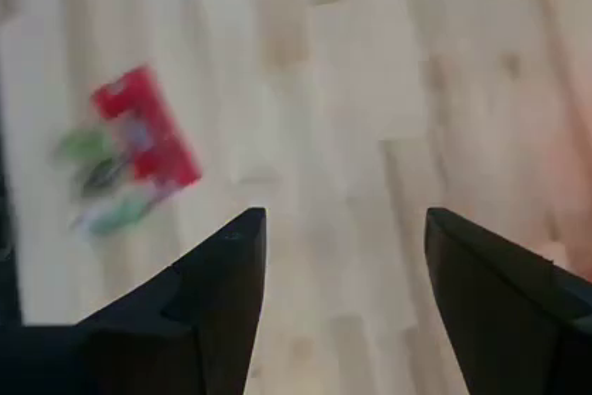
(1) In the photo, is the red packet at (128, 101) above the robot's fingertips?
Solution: Yes.
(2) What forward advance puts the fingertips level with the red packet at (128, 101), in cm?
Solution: About 29.2 cm along the axis.
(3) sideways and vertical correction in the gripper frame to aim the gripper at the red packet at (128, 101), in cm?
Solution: Go 17.1 cm left and 3.9 cm down.
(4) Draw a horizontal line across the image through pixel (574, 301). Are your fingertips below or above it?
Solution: In the image, the fingertips are above pixel (574, 301).
